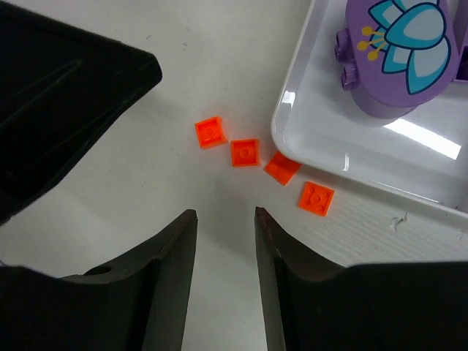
Where along the depth axis is the tray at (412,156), counting from the camera, in cm? Number only. -> 15.3
right shift needed to reach the tray? Yes or no? -> Yes
